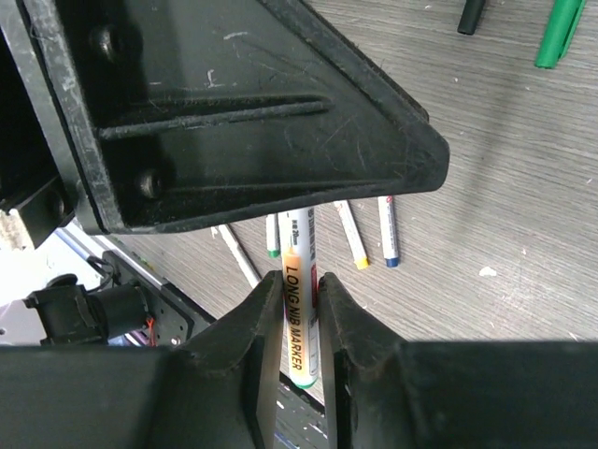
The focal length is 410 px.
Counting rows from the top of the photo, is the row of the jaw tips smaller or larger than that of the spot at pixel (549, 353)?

Smaller.

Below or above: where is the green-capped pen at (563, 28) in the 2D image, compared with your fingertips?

Above.

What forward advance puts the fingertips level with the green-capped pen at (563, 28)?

15 centimeters.

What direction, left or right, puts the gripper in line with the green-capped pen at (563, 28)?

Right.

